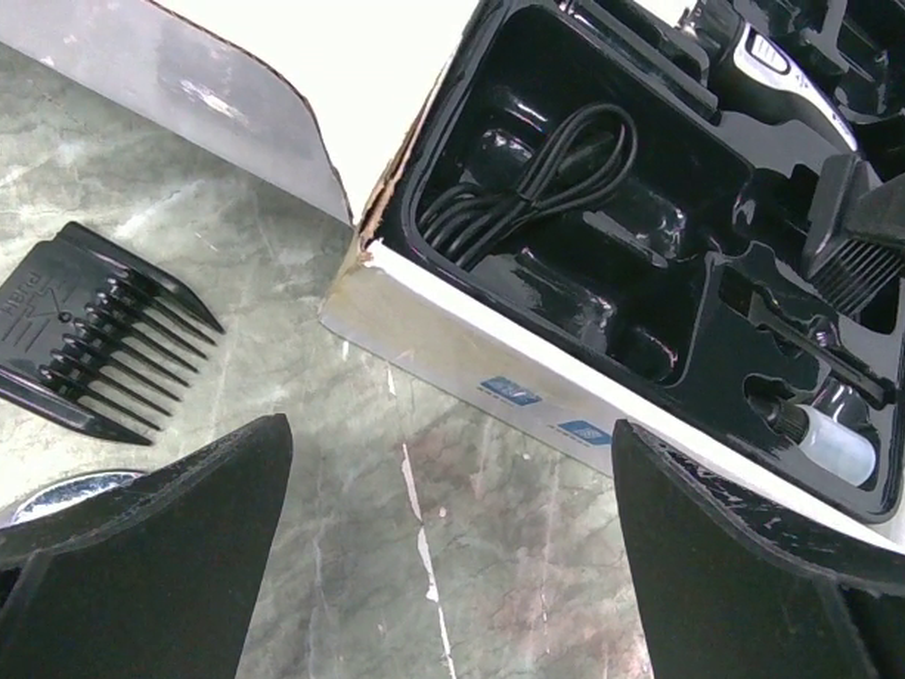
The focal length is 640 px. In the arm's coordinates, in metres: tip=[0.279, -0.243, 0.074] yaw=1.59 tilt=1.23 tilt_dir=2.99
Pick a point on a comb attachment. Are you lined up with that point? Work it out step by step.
Comb attachment: pixel (92, 331)
Where the gripper would land if it went straight down: (374, 464)
Offset right in the picture ≈ -0.082 m
Offset up in the picture ≈ 0.029 m
Picture right, in the arm's axes = (cos(yaw), sin(yaw)) = (cos(1.59), sin(1.59)) = (-0.019, 1.000)
Picture up, in the arm's axes = (-sin(yaw), cos(yaw)) = (-1.000, -0.019)
Move = offset right × picture right + offset up × picture up = -0.082 × (-0.019, 1.000) + 0.029 × (-1.000, -0.019) = (-0.027, -0.083) m
Goal = tip + move = (0.279, -0.243) + (-0.027, -0.083) = (0.252, -0.326) m
Length of the move = √((-0.027)² + (-0.083)²) = 0.087 m
Lined up (within 0.02 m)? 0.087 ≥ 0.02, so no
